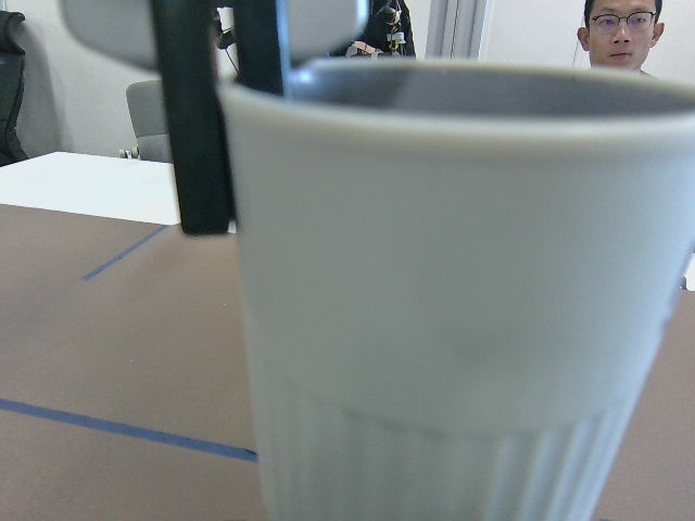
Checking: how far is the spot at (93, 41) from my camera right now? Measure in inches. 3.2 inches
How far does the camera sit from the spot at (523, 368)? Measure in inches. 4.4 inches
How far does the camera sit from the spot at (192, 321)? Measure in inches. 20.8 inches
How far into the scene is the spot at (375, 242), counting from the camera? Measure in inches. 3.9 inches
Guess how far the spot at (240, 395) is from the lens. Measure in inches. 16.9 inches
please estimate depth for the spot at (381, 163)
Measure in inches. 3.6 inches
